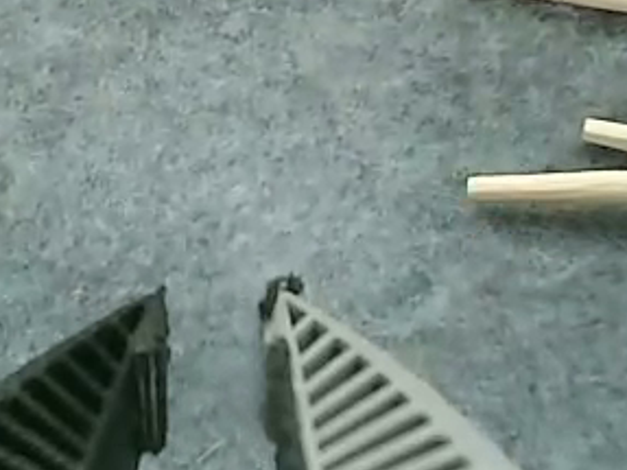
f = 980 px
Q1. distance the point at <114, 169> and the point at <167, 455>
I need it in cm. Digits only.
A1. 5.7

Q2. Find the depth of the point at <114, 169>. I need it in cm. Digits only.
A2. 19.2

Q3. Does the point at <494, 353> lie farther from the camera than the point at <16, 81>?
A3. No.

Q4. Work out how far the point at <213, 81> is from the camera's viewpoint. I need it in cm. Digits only.
A4. 19.4

Q5. How far is the point at <213, 81> located from the point at <16, 81> in cm? Digits only.
A5. 4.5

Q6. The point at <466, 346> is how far from the camera in cm? Digits only.
A6. 16.8

Q7. How far does the camera sit from the point at <555, 51> in cm? Digits only.
A7. 18.1

